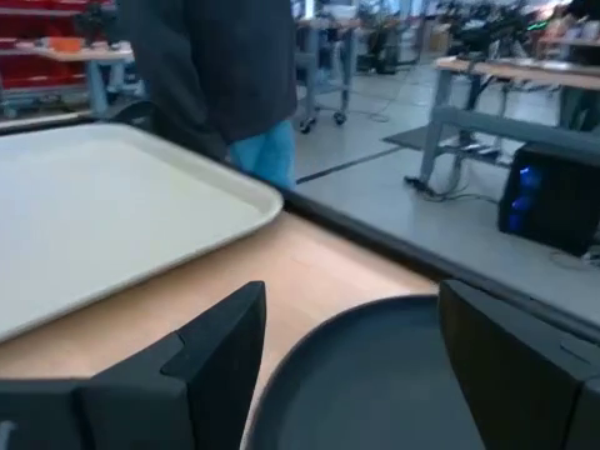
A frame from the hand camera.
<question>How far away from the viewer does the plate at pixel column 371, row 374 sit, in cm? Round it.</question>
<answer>24 cm or so.</answer>
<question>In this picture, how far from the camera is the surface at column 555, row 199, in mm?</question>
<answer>1957 mm or so.</answer>
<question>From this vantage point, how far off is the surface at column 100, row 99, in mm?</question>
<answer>Approximately 2995 mm.</answer>
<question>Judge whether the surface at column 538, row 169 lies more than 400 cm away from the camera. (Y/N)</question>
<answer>N.</answer>
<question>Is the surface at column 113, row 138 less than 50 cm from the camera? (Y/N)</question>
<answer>N.</answer>
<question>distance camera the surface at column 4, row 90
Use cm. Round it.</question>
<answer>Depth: 348 cm.</answer>
